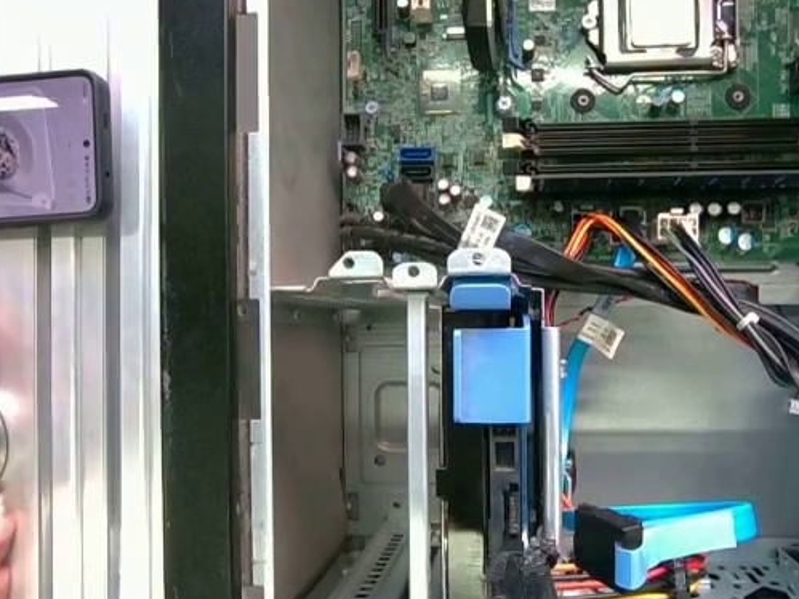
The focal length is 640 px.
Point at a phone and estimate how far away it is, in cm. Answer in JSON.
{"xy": [40, 125], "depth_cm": 33.2}
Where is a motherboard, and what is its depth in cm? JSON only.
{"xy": [652, 85], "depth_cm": 30.9}
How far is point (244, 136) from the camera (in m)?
0.165
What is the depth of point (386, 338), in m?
0.331
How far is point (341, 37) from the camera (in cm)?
31.9
